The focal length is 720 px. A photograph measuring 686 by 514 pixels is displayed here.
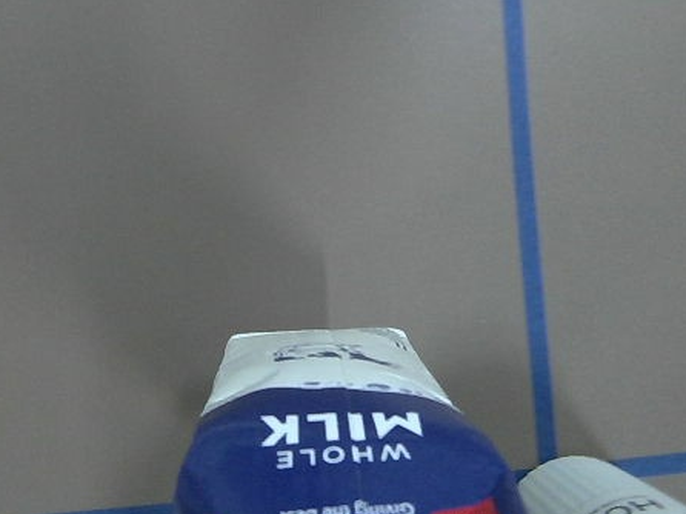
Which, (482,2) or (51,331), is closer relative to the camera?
(51,331)

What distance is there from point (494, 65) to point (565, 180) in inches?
2.72

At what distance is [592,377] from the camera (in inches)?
14.73

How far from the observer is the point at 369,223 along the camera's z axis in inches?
14.15

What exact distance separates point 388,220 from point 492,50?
0.337 ft

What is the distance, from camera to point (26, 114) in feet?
1.111

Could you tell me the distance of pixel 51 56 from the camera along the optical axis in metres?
0.339

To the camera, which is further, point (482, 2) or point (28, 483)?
point (482, 2)

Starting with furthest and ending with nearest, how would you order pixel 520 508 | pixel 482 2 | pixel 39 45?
pixel 482 2 > pixel 39 45 > pixel 520 508

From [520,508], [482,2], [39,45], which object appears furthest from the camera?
[482,2]

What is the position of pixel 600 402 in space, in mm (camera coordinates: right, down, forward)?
(130, 73, 375)

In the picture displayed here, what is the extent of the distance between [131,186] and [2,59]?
8.9 centimetres

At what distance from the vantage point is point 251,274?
0.353 m

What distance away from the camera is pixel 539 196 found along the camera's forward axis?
0.369 m

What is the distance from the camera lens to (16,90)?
33.8cm

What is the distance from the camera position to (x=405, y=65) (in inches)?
14.18

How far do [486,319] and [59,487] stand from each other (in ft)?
0.737

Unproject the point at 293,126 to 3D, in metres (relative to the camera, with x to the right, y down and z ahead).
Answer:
(-0.025, -0.065, 0.354)

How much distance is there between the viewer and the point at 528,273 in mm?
369

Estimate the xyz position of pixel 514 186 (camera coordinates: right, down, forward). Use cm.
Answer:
(8.7, -3.6, 36.8)

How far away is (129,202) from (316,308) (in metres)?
0.106

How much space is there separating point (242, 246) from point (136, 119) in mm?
82
